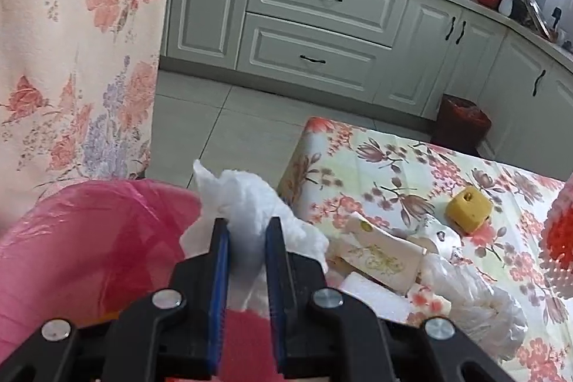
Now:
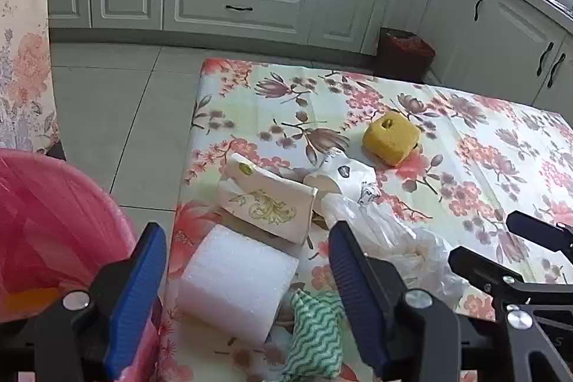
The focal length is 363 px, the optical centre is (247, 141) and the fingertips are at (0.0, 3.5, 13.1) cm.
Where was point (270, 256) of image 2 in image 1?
[392, 301]
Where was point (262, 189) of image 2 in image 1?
[377, 244]
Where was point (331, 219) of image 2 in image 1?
[428, 274]
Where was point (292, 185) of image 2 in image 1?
[406, 244]
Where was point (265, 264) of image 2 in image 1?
[388, 306]
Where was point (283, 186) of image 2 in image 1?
[398, 245]
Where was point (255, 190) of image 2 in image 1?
[371, 245]
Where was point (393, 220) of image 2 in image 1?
[479, 279]
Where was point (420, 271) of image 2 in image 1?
[494, 321]
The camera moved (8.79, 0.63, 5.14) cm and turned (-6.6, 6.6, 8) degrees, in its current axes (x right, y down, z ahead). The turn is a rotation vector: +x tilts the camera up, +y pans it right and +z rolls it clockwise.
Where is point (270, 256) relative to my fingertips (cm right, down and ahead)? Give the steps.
In image 1: (392, 301)
Lens distortion: too large to triangulate
Depth by eye ≈ 23.3 cm
Right of the camera ≈ 1.6 cm
Down from the camera ≈ 7.6 cm
From the fingertips = (right, down, depth) − fingertips = (1.6, 7.6, 23.3) − (0.0, 3.5, 13.1) = (1.6, 4.1, 10.2) cm
Between the fingers? no
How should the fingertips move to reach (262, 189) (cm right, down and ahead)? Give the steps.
In image 1: (377, 244)
Lens distortion: too large to triangulate
Depth by eye ≈ 31.0 cm
Right of the camera = (x − centre x) × depth ÷ focal length = (262 − 247) × 31.0 ÷ 363 = 1.3 cm
Down from the camera = (y − centre y) × depth ÷ focal length = (189 − 141) × 31.0 ÷ 363 = 4.1 cm
From the fingertips = (right, down, depth) − fingertips = (1.3, 4.1, 31.0) − (0.0, 3.5, 13.1) = (1.3, 0.6, 17.9) cm
Between the fingers? no
